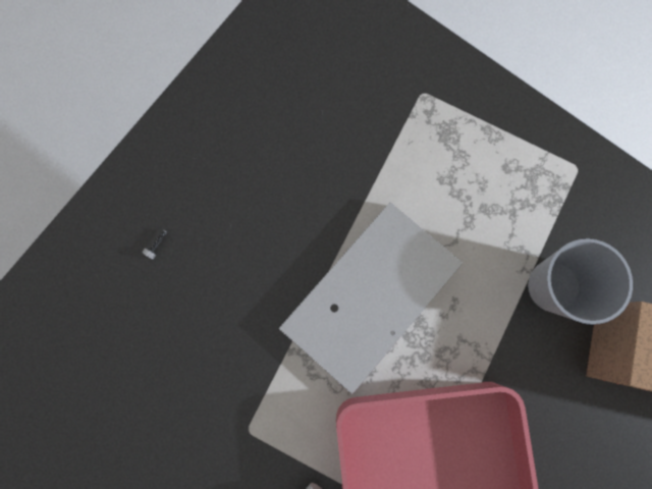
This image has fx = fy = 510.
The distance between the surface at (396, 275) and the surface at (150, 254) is 11.2 inches.
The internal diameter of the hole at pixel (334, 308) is 0.4 inches.
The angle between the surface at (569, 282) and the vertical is 90 deg.
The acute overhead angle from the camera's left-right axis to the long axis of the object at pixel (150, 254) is 57 deg.
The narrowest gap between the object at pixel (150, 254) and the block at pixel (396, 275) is 6.7 inches.
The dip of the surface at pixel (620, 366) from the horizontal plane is 90 deg.
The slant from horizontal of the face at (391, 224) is 0 deg.
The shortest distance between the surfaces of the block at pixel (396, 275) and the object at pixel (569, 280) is 3.1 inches.
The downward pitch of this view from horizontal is 82 deg.
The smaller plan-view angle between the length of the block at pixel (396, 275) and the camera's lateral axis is 49 deg.
